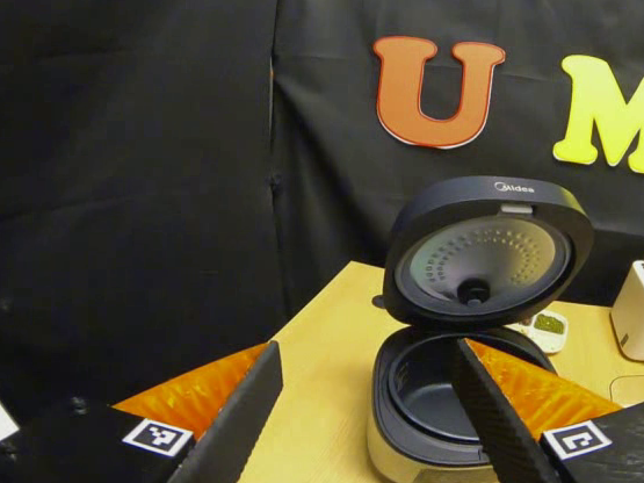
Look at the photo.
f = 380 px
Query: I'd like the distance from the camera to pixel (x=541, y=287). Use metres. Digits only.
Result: 0.383
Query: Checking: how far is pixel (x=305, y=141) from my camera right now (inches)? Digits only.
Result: 37.2
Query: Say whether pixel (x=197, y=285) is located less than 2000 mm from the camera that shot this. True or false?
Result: True
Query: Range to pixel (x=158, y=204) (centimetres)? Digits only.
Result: 74.5
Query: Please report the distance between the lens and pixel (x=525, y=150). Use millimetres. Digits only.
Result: 736
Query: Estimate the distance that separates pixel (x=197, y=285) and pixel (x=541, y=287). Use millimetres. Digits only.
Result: 761
